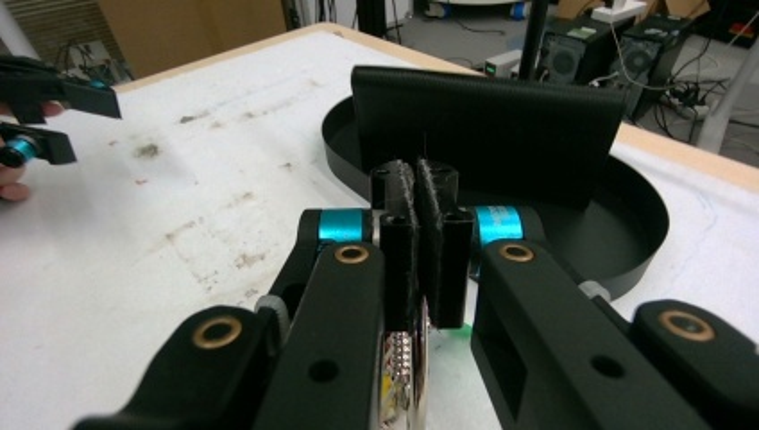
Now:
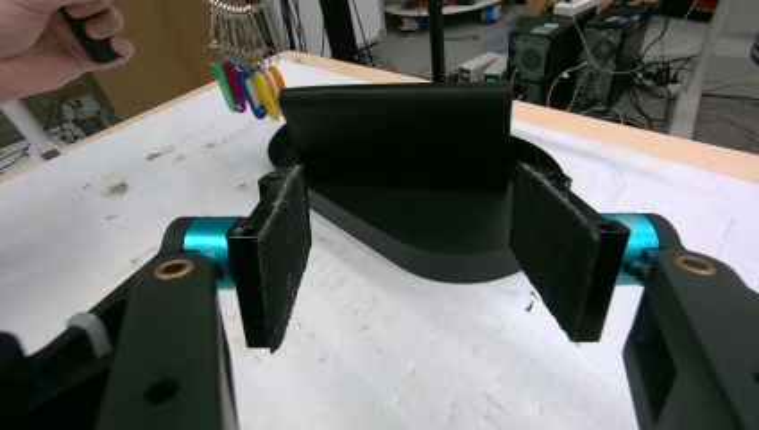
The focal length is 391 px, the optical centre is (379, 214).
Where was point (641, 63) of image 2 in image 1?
[671, 81]
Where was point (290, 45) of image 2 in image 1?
[319, 16]
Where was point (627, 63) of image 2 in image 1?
[658, 79]
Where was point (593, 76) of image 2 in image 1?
[623, 88]
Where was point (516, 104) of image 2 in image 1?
hidden
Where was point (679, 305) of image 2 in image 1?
on the gripper
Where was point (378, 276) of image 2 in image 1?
hidden
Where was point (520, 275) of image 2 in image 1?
hidden
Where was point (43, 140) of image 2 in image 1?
hidden
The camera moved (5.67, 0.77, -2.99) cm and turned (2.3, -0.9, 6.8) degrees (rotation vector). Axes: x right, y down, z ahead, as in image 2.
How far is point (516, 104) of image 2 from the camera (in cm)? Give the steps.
Same point in image 1: hidden, so can't triangulate
Estimated depth ≈ 47.7 cm
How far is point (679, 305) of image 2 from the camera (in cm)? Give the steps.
Same point in image 1: it moves with the camera, so can't triangulate
Estimated depth ≈ 6.1 cm
